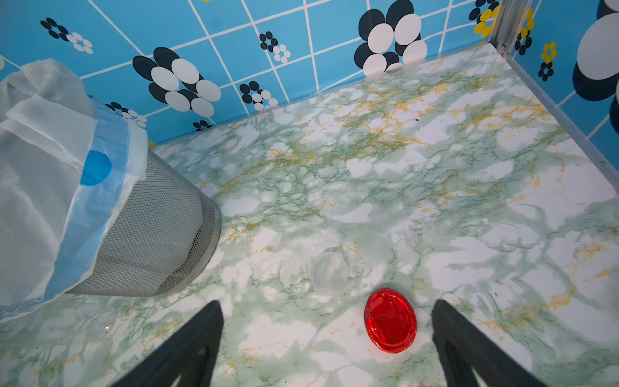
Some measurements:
Someone directly in front of the camera, looking back at it, wants to face the white plastic bag at column 72, row 149. Should they turn right or left? Answer in JSON. -> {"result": "right"}
If a rail moved the gripper sideways until it reached the red lid, would it carry the gripper right or left in the camera image? Answer in JSON. -> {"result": "right"}
If the image were mirrored left to right before planning, on which side, right or left, would the white plastic bag at column 72, row 149 appear? Answer in JSON. -> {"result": "right"}
